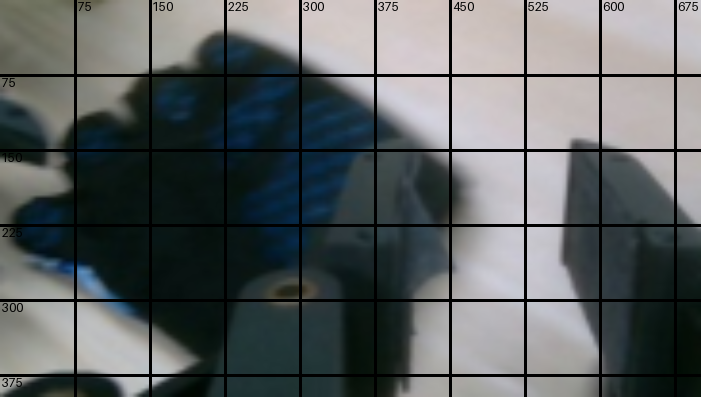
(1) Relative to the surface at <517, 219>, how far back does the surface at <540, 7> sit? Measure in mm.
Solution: 27
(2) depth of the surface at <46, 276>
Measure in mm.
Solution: 193
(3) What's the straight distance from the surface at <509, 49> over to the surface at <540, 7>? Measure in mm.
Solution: 19
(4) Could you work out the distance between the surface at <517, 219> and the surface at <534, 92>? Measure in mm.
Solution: 40
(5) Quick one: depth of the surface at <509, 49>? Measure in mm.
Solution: 178
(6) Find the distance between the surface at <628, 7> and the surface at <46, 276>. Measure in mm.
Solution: 188
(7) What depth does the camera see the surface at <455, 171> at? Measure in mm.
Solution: 166
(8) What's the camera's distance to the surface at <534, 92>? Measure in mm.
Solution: 169
